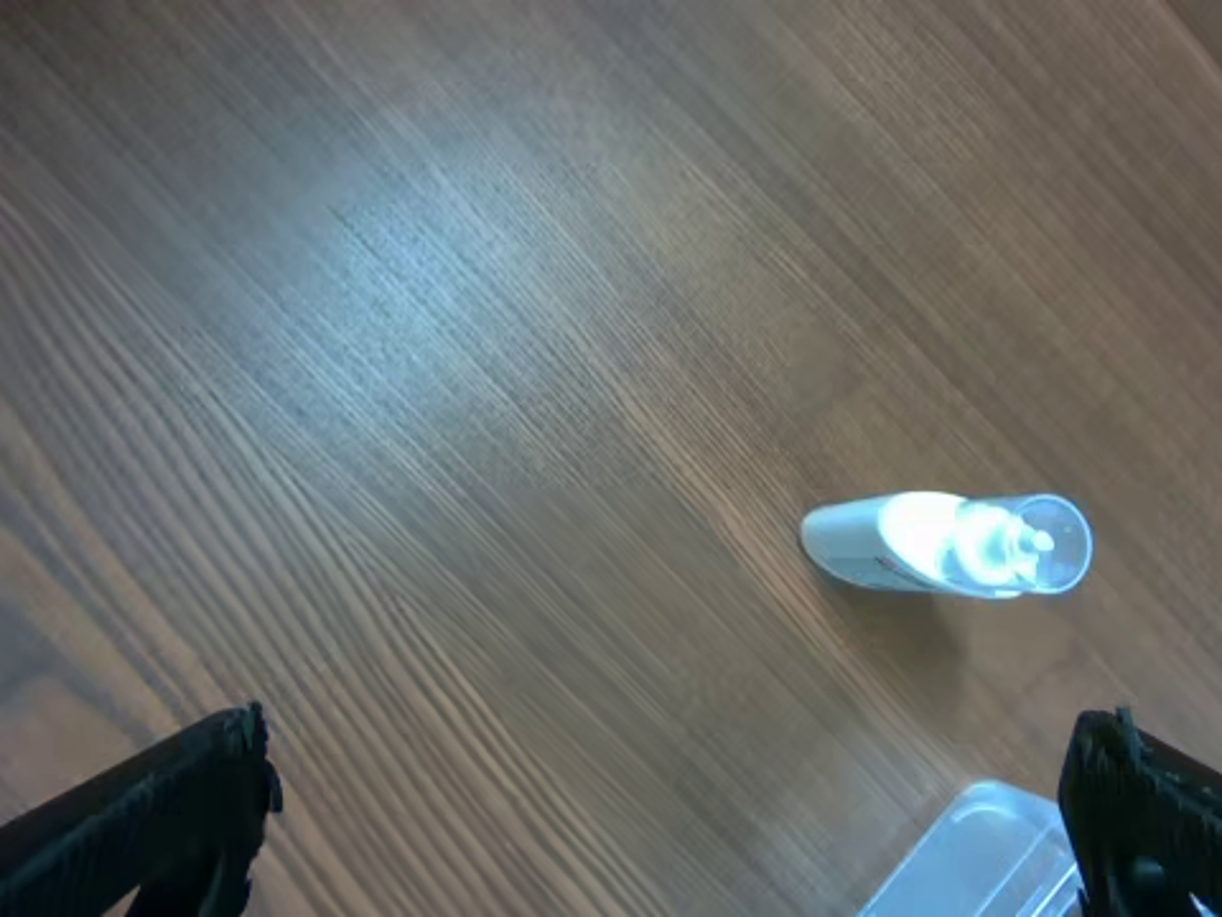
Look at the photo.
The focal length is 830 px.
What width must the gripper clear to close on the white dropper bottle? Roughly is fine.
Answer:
33 mm
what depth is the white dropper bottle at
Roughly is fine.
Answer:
282 mm
